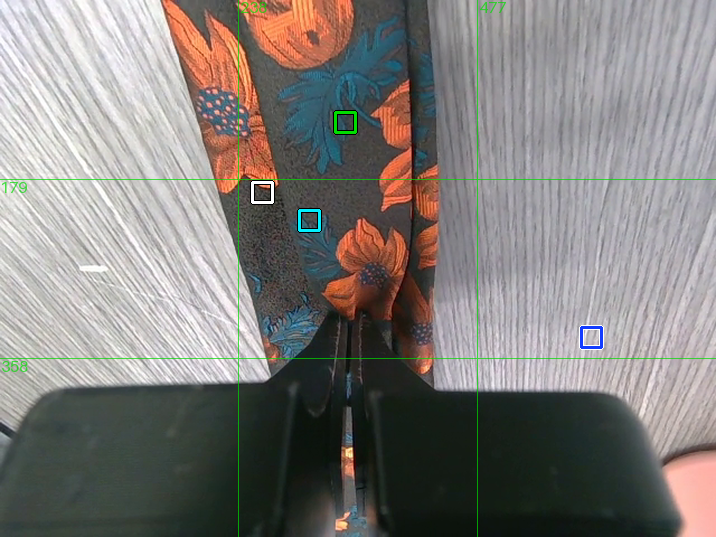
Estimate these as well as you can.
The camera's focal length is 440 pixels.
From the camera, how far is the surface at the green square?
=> From the lens, the surface at the green square is about 3.8 in away.
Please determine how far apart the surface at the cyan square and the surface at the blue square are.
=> The distance of the surface at the cyan square from the surface at the blue square is about 4.6 in.
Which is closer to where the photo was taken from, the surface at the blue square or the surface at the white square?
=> Of the surface at the white square and the surface at the blue square, the one nearer the lens is the surface at the white square.
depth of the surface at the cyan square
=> The surface at the cyan square appears at a camera distance of 4.5 in.
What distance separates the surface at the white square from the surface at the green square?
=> The estimated distance from the surface at the green square to the surface at the white square is 1.2 in.
